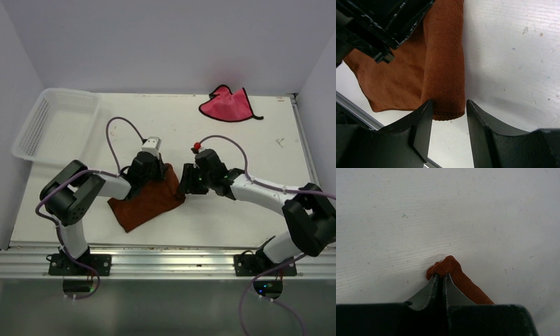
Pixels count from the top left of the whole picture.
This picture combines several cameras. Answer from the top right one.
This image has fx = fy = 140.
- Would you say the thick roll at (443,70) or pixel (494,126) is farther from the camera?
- The thick roll at (443,70).
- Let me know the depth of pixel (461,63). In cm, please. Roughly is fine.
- Around 15 centimetres.
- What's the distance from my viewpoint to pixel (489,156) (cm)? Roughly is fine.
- Around 6 centimetres.
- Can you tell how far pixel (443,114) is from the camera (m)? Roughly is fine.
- Around 0.15 metres.
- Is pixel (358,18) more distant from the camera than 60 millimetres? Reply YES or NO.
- YES.
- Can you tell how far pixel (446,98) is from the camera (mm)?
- Around 148 millimetres.
